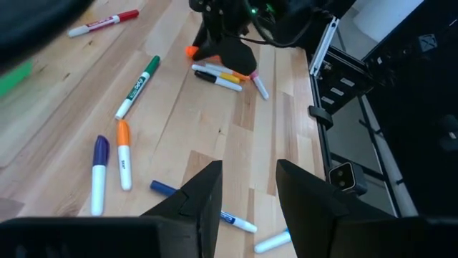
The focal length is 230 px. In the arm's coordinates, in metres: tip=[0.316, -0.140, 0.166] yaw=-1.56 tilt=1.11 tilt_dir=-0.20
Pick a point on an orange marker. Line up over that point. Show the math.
Orange marker: at (123, 126)
Spot straight below the gripper: (172, 256)
Offset right in the image: about -0.086 m
Offset up in the image: about 0.130 m
Image right, in the arm's axes = (cos(yaw), sin(yaw)) = (cos(-1.56), sin(-1.56)) = (0.011, -1.000)
Image up, in the arm's axes = (-sin(yaw), cos(yaw)) = (1.000, 0.011)
Move = offset right * image right + offset up * image up = -0.086 * (0.011, -1.000) + 0.130 * (1.000, 0.011) = (0.129, 0.087) m
New position = tip + move = (0.316, -0.140) + (0.129, 0.087) = (0.445, -0.053) m
Distance to move = sqrt(0.129^2 + 0.087^2) = 0.156 m
Already lined up (within 0.02 m)? 0.156 >= 0.02, so no
